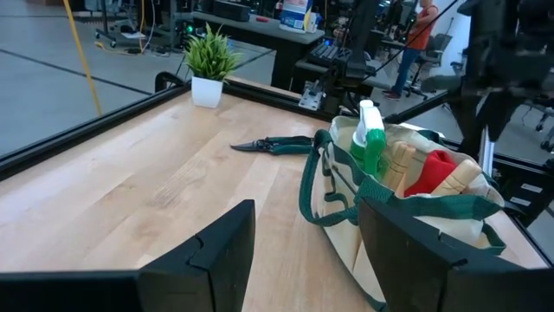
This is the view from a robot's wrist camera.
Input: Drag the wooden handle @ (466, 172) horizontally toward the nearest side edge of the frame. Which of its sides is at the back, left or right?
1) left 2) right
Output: 1)
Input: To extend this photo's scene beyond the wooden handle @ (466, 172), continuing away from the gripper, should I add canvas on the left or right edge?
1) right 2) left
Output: 1)
